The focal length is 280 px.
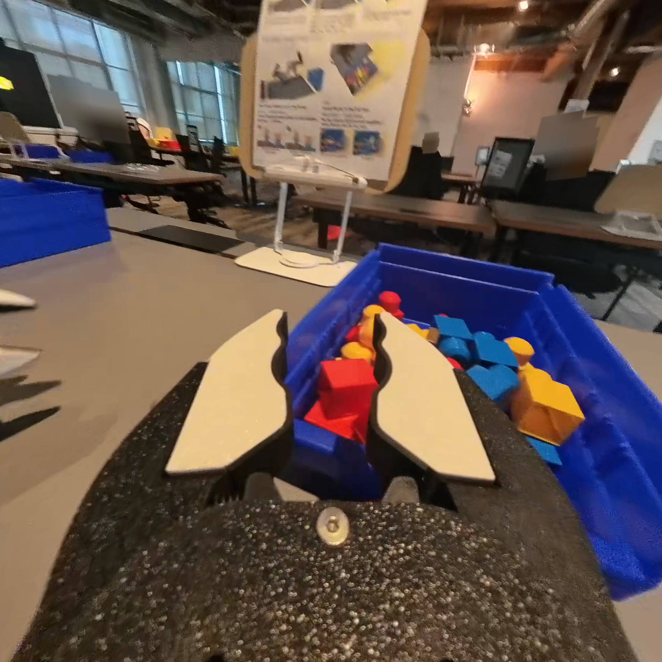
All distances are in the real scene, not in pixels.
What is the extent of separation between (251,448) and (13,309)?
27.7 cm

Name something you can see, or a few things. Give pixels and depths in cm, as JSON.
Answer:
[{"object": "tabletop", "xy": [125, 322], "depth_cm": 36.1}, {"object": "yellow block", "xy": [544, 408], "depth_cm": 20.1}, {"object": "instruction sheet", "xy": [333, 82], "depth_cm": 46.9}, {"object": "red block", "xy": [343, 390], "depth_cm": 20.4}, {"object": "white stand", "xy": [297, 265], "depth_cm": 54.9}, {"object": "blue bin", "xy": [616, 448], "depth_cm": 16.6}]

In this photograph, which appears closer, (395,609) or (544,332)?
(395,609)

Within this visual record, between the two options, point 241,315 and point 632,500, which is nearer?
point 632,500

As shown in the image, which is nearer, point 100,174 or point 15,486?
point 15,486

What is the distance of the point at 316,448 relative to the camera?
177 mm

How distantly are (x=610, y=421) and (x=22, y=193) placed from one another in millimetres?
1023

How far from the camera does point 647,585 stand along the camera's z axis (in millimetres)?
126

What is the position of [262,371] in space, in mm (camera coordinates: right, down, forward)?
(-21, 13, 87)

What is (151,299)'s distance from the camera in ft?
1.36

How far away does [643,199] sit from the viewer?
50.81 inches

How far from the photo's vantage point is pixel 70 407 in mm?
247

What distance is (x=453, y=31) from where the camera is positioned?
4.85 metres

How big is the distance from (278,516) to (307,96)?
0.63m

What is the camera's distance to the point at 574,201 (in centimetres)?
180.5

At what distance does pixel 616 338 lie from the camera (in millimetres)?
465

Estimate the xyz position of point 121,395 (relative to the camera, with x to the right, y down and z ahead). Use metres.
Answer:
(-0.197, 0.061, 0.262)

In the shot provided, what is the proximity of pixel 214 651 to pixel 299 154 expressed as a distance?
2.022 ft
